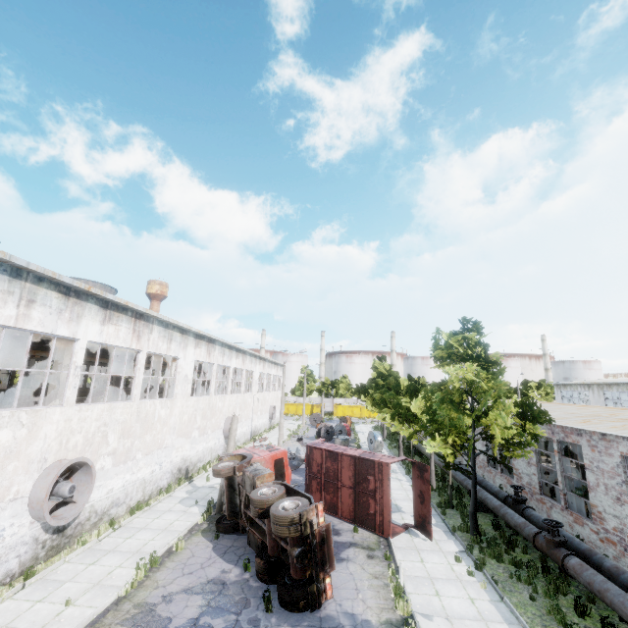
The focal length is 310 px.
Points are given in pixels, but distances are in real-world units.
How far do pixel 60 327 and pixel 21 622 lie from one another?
8.65 metres

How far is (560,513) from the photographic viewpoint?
15297mm

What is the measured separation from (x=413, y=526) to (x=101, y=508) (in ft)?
46.6

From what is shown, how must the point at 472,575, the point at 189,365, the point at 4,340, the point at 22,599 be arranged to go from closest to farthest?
the point at 22,599
the point at 472,575
the point at 189,365
the point at 4,340

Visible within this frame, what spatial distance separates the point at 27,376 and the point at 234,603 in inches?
1071

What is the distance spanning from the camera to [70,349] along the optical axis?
15578 mm

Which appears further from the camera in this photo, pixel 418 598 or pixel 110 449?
pixel 110 449

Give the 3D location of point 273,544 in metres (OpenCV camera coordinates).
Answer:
(-1.42, 8.03, 10.95)

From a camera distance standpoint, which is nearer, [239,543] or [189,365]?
[239,543]

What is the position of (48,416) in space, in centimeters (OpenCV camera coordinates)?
(-959, 370, 1134)

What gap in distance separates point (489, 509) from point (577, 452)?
6.43 m

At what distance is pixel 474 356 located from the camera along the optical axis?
15.6 m

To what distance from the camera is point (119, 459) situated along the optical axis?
1498 centimetres

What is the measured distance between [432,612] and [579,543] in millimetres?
6328

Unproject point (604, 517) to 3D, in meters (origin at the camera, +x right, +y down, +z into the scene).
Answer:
(11.81, 8.26, 12.74)

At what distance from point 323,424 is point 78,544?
28.6m

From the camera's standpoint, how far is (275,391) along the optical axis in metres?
51.0

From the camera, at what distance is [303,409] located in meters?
51.7

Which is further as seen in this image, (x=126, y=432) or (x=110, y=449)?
(x=126, y=432)

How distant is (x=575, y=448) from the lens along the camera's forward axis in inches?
727

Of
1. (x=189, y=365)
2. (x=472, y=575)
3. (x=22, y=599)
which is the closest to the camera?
(x=22, y=599)

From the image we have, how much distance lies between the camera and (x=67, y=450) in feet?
39.8

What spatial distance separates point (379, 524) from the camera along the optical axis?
14.2m
